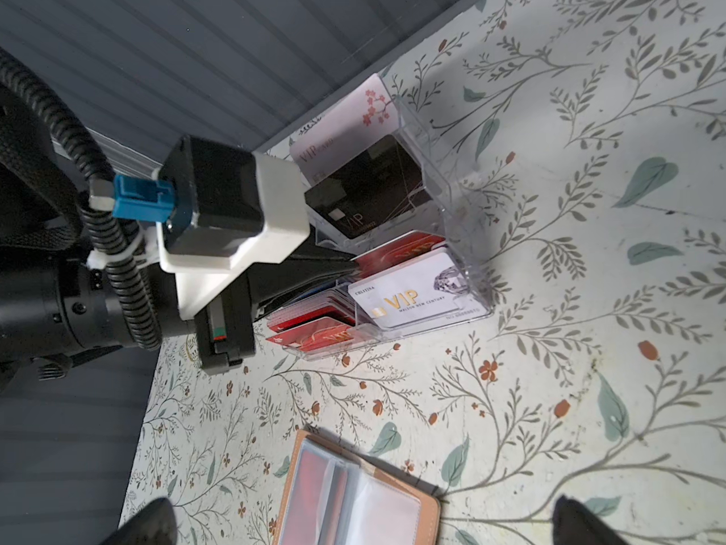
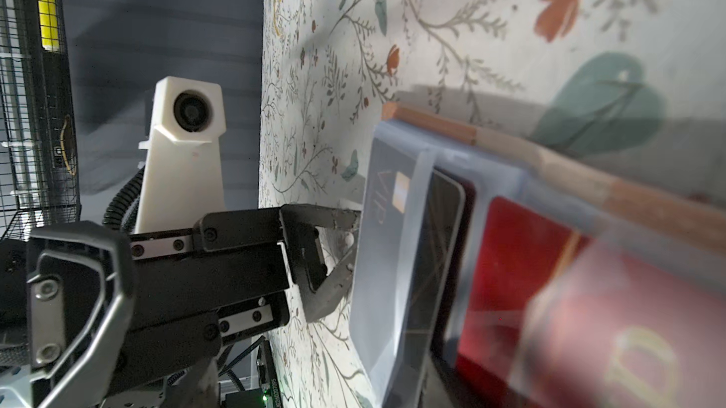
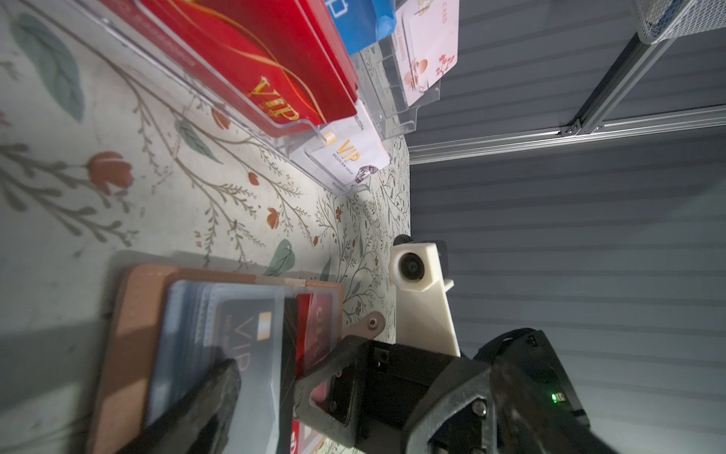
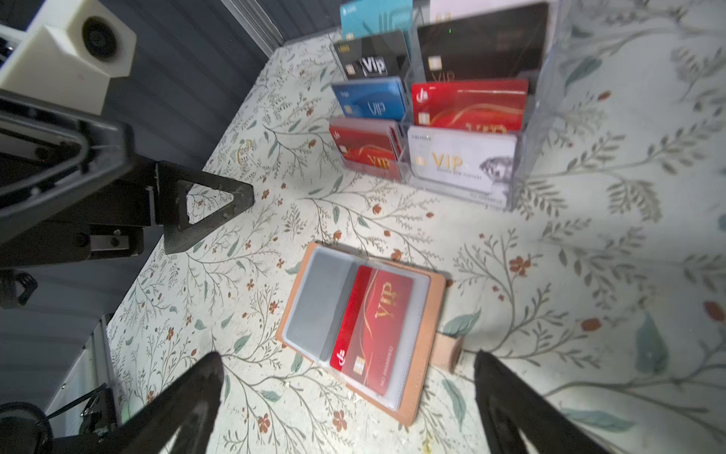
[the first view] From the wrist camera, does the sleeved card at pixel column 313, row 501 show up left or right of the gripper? Left
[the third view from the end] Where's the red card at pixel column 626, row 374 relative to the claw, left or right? Right
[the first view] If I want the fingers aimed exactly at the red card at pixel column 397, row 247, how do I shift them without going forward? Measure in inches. Right 1 in, then up 0 in
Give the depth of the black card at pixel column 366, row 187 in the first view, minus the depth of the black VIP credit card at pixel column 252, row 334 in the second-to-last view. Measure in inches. 6 in
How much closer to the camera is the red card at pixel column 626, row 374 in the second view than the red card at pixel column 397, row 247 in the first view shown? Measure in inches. 8 in
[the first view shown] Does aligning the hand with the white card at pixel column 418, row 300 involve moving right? Yes
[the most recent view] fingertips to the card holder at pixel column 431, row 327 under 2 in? No
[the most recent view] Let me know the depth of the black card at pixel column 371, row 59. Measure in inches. 10 in
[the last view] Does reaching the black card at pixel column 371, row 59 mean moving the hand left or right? Right
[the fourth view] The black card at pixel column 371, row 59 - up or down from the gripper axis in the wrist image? Up
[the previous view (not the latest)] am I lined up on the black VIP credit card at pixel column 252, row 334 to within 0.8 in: No
